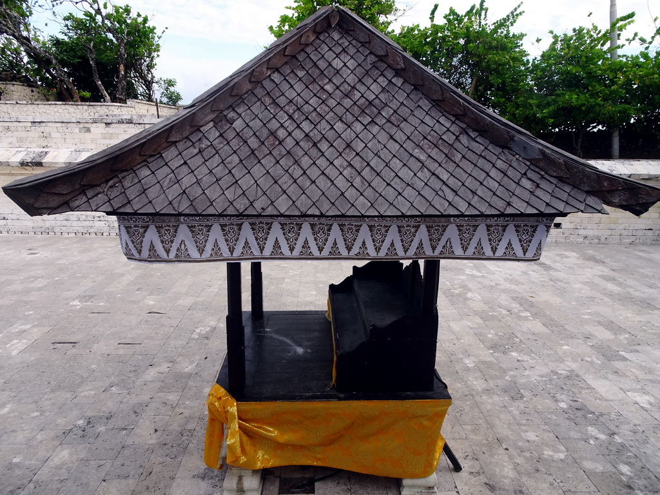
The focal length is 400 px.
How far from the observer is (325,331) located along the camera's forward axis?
470 centimetres

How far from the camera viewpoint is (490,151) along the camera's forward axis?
2883 mm

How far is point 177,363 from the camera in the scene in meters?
5.31

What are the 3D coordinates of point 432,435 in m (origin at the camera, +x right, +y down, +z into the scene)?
(0.86, 1.57, 3.39)

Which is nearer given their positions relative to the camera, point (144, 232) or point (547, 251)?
point (144, 232)

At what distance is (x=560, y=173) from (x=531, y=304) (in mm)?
5370

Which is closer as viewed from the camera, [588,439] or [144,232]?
[144,232]

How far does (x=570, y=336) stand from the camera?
625 centimetres

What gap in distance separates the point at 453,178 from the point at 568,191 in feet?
2.52

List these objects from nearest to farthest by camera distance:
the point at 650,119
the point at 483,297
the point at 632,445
the point at 632,445, the point at 483,297, the point at 650,119

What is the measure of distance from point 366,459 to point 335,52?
339 centimetres

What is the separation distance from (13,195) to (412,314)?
296 cm

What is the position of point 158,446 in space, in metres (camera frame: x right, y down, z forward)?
(-1.65, 1.91, 3.88)

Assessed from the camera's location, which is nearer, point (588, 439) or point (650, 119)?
point (588, 439)

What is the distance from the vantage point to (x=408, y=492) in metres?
3.42

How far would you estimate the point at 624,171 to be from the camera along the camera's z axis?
10.7 metres

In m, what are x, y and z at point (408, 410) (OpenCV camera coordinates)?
(0.65, 1.34, 3.34)

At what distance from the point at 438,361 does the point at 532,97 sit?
11552 mm

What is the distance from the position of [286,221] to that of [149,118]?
11209mm

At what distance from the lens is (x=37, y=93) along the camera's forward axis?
1931 centimetres

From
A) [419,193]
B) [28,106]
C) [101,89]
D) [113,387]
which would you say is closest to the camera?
[419,193]

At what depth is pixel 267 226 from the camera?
2.75 meters

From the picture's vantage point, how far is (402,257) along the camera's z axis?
2795 millimetres
